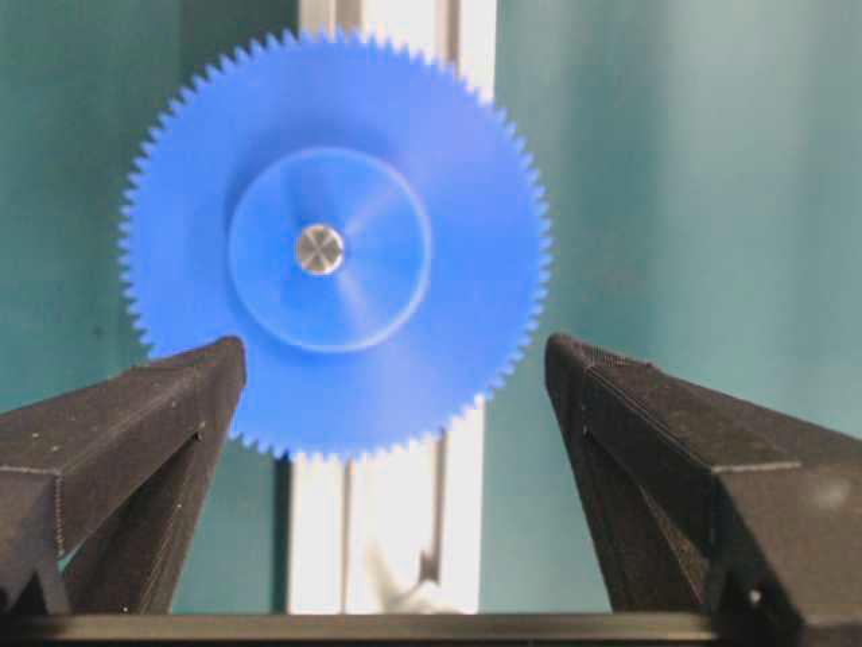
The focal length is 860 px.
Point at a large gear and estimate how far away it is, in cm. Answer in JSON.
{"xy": [334, 250], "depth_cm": 21.1}
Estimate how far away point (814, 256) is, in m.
0.286
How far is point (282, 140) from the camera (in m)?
0.226
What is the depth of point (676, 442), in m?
0.103
